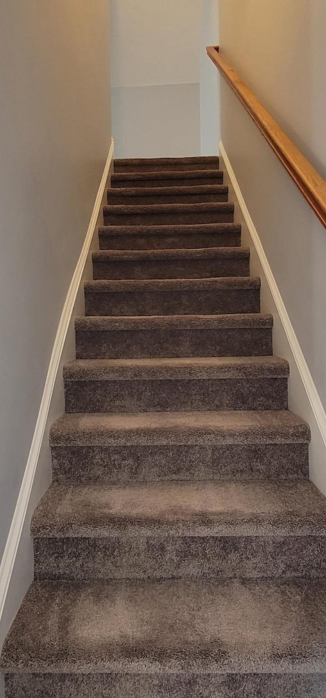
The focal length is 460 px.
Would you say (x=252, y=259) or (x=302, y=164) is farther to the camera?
(x=252, y=259)

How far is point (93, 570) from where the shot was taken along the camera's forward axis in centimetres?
127

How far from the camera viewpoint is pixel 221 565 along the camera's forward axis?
127cm

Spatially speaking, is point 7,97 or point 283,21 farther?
point 283,21

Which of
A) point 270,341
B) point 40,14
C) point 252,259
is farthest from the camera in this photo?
point 252,259

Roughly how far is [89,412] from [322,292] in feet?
3.01

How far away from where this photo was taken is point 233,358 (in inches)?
74.3

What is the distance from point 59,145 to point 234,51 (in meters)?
1.52

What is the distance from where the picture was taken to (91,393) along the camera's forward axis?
5.62 feet

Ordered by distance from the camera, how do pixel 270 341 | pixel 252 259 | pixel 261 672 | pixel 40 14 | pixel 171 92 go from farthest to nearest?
1. pixel 171 92
2. pixel 252 259
3. pixel 270 341
4. pixel 40 14
5. pixel 261 672

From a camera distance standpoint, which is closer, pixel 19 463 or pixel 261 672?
pixel 261 672

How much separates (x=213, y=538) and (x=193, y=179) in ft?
8.33

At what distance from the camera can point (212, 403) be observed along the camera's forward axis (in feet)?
5.64

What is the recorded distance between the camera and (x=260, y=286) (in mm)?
2115

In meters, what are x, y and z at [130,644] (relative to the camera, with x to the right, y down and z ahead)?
(-0.07, 0.65, 1.04)

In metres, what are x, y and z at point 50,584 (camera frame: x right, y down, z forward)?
(-0.30, 0.63, 1.25)

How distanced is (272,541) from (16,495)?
2.25 feet

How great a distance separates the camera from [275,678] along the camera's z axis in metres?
1.04

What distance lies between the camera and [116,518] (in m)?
1.26

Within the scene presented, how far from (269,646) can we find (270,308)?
1.25 meters

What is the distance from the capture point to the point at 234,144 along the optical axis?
9.15 ft

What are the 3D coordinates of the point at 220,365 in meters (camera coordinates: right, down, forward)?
(0.21, 0.06, 1.69)

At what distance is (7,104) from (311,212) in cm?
96
